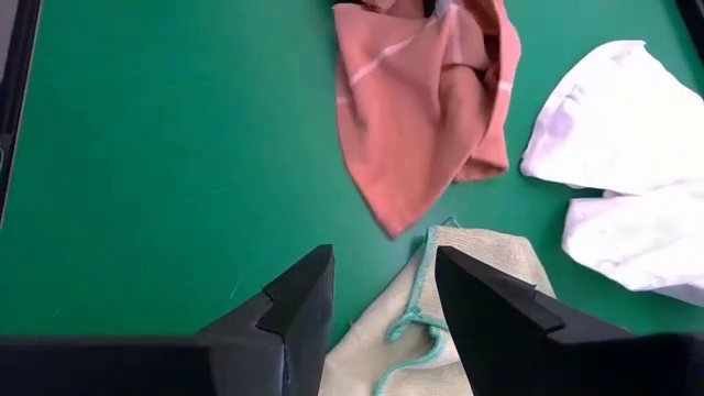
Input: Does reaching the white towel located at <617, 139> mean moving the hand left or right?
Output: I'd say right.
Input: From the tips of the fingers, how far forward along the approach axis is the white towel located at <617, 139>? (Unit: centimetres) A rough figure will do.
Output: About 22 centimetres, forward only.
